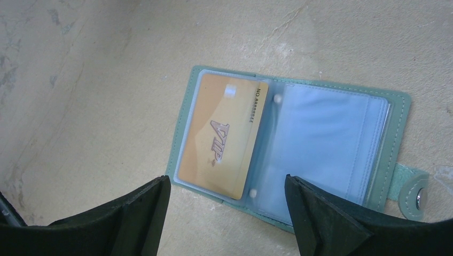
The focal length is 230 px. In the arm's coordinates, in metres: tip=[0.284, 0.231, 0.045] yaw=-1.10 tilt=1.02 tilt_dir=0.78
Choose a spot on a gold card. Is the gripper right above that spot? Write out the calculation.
Gold card: at (216, 157)
Going straight down, the gripper lands at: (239, 187)
Gap right in the image ≈ -0.018 m
Gap up in the image ≈ 0.022 m
Image right, in the arm's axes = (cos(yaw), sin(yaw)) = (cos(-1.10), sin(-1.10)) = (0.454, -0.891)
Image up, in the arm's axes = (-sin(yaw), cos(yaw)) = (0.891, 0.454)
Move = gap right * image right + gap up * image up = -0.018 * (0.454, -0.891) + 0.022 * (0.891, 0.454) = (0.011, 0.026) m
New position = tip + move = (0.284, 0.231) + (0.011, 0.026) = (0.295, 0.257) m
Length of the move = sqrt(0.011^2 + 0.026^2) = 0.028 m
Lined up (within 0.02 m)? 0.028 >= 0.02, so no
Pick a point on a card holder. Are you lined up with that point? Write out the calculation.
Card holder: at (329, 136)
Going straight down, the gripper lands at: (239, 187)
Gap right in the image ≈ 0.061 m
Gap up in the image ≈ 0.032 m
Image right, in the arm's axes = (cos(yaw), sin(yaw)) = (cos(-1.10), sin(-1.10)) = (0.454, -0.891)
Image up, in the arm's axes = (-sin(yaw), cos(yaw)) = (0.891, 0.454)
Move = gap right * image right + gap up * image up = 0.061 * (0.454, -0.891) + 0.032 * (0.891, 0.454) = (0.056, -0.040) m
New position = tip + move = (0.284, 0.231) + (0.056, -0.040) = (0.340, 0.191) m
Length of the move = sqrt(0.056^2 + (-0.040)^2) = 0.069 m
Lined up (within 0.02 m)? 0.069 >= 0.02, so no
